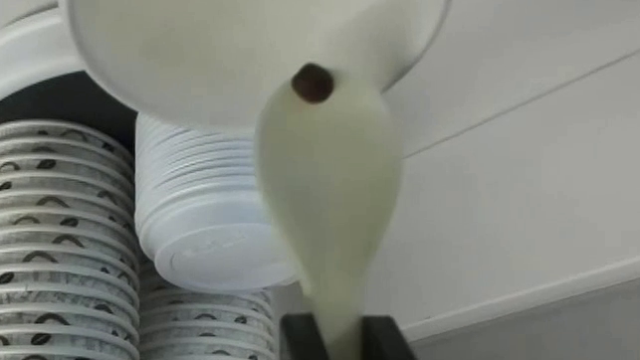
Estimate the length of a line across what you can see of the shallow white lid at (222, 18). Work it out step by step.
Real size: about 9.4 cm
Opposite edges: (66, 18), (442, 18)
Size in pixels = 442 - 66 = 376 px
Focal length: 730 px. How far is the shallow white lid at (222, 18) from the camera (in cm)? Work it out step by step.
Distance from the camera = focal length * real size / size in pixels = 730 * 9.4 / 376 = 18.2 cm
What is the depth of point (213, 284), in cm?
36.8
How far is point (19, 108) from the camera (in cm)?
35.3
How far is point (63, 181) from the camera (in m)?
0.353
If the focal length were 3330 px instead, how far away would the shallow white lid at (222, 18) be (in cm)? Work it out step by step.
Distance from the camera = focal length * real size / size in pixels = 3330 * 9.4 / 376 = 83.2 cm
